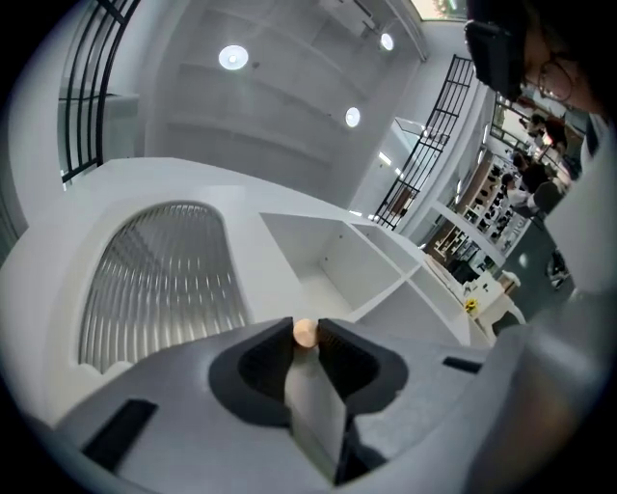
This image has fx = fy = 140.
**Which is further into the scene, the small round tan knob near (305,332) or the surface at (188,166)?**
The surface at (188,166) is more distant.

